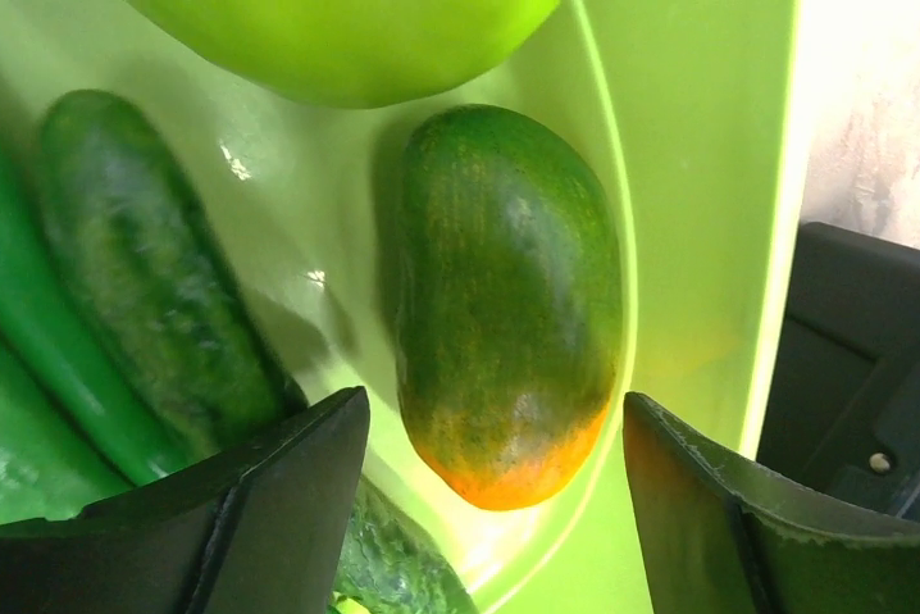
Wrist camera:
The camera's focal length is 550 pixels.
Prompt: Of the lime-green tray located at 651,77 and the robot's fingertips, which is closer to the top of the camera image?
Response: The lime-green tray located at 651,77 is closer to the top edge than the robot's fingertips.

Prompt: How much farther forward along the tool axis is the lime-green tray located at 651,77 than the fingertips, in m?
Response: 0.037m from the fingertips.

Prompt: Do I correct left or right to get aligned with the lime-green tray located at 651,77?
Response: The answer is right.

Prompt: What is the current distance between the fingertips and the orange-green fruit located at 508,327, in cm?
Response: 3.1cm.

